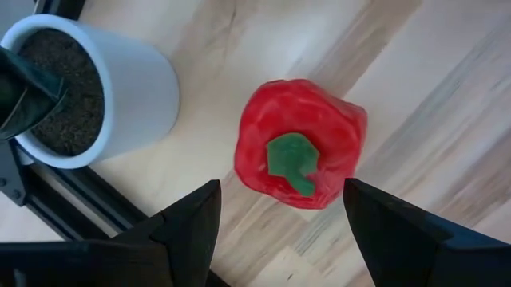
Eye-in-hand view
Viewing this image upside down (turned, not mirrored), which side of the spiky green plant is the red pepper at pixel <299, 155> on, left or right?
Left.

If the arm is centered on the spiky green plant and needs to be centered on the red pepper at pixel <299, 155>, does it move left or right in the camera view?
Right.

